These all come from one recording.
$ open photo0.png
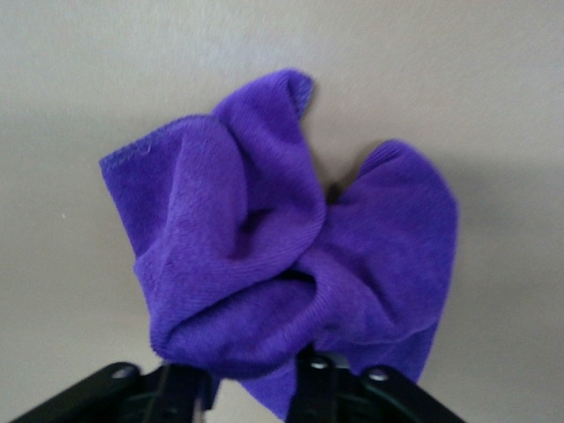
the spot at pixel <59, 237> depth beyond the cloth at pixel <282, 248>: 66 millimetres
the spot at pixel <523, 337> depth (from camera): 183 millimetres
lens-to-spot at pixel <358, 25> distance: 149 millimetres
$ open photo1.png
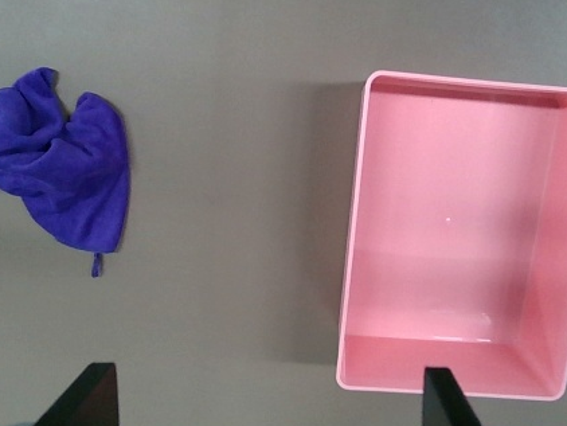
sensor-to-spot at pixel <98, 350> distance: 652 millimetres
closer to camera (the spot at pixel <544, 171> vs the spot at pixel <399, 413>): the spot at pixel <544, 171>
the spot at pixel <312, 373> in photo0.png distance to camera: 112 millimetres
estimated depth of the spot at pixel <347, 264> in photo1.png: 527 millimetres
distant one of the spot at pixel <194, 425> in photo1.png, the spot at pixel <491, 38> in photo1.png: the spot at pixel <194, 425> in photo1.png
